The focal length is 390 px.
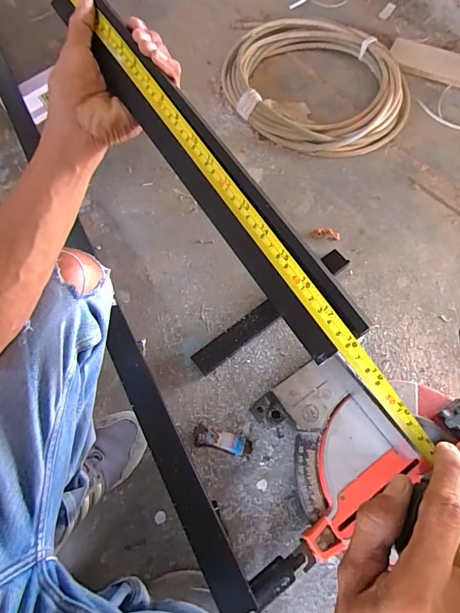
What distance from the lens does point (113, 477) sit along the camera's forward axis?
0.630 meters

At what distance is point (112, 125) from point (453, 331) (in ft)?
2.330

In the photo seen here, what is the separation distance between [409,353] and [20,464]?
65.8cm

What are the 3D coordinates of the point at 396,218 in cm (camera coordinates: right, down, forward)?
(36.7, -19.4, 86.4)

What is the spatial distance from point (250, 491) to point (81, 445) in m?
0.290

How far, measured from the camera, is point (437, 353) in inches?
29.43

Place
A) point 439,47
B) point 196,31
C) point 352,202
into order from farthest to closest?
1. point 196,31
2. point 439,47
3. point 352,202

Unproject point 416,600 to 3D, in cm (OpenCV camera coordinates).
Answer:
(8.2, 13.0, 17.3)

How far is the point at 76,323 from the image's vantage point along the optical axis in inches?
17.21

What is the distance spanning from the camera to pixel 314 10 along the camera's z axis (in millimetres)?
1164

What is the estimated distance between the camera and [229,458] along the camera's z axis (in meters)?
0.679

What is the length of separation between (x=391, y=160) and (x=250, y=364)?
0.597 meters

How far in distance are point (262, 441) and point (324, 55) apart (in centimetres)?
100.6

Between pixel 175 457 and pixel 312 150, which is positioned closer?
pixel 175 457

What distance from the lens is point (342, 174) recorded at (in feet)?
2.974

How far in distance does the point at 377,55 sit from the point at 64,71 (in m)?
0.929

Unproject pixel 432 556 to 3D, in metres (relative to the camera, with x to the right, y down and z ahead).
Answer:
(0.093, 0.115, 0.180)

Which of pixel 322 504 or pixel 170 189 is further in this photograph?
pixel 170 189

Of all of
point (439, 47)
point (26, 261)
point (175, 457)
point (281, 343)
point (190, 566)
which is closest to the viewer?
point (26, 261)

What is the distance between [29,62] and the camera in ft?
3.504

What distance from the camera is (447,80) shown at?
1.013 metres

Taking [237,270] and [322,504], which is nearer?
[322,504]

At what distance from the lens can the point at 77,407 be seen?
0.471m
